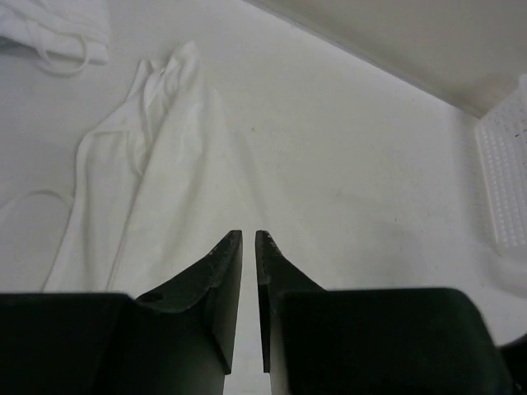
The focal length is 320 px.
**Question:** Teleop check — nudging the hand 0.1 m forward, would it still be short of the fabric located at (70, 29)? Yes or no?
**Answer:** Yes

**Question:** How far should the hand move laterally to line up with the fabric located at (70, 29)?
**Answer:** Left 0.167 m

